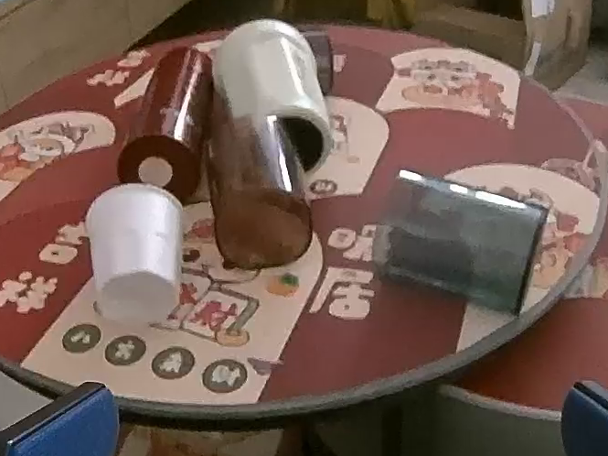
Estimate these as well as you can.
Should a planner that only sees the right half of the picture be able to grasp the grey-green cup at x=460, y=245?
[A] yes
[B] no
[A] yes
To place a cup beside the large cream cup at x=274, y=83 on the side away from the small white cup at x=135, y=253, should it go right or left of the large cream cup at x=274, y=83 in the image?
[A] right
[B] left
[A] right
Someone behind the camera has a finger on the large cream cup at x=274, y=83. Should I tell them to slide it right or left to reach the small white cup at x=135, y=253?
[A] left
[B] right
[A] left
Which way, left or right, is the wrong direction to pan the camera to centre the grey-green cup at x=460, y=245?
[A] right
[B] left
[B] left
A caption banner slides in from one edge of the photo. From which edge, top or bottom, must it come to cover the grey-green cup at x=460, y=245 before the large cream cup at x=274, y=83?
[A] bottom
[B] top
[A] bottom
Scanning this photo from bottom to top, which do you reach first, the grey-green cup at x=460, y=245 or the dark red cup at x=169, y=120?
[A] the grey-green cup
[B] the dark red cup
[A] the grey-green cup
